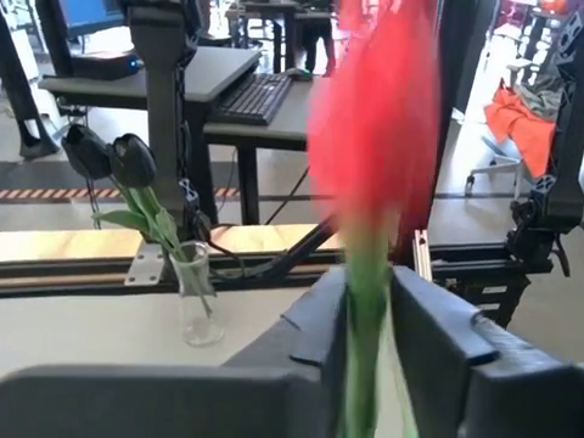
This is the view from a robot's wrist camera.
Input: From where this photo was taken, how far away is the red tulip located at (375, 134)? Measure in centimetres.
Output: 8.8 centimetres
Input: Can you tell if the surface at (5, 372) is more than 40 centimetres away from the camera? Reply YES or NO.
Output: YES
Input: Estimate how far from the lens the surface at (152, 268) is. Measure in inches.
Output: 25.7 inches
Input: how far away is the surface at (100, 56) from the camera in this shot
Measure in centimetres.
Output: 109.4 centimetres
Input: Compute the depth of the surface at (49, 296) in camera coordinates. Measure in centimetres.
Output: 62.0 centimetres
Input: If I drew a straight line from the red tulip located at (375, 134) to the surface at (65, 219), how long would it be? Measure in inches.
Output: 100.2 inches
